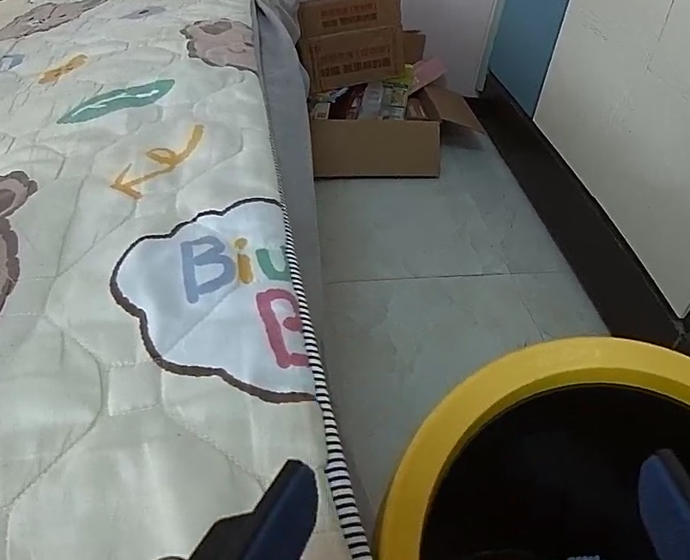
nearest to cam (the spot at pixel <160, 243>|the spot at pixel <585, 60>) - The spot at pixel <160, 243>.
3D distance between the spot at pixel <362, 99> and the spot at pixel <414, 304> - 678 millimeters.
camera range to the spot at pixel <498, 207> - 1319 millimeters.
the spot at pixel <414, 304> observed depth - 1050 millimeters.
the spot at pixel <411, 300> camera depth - 1059 millimeters.
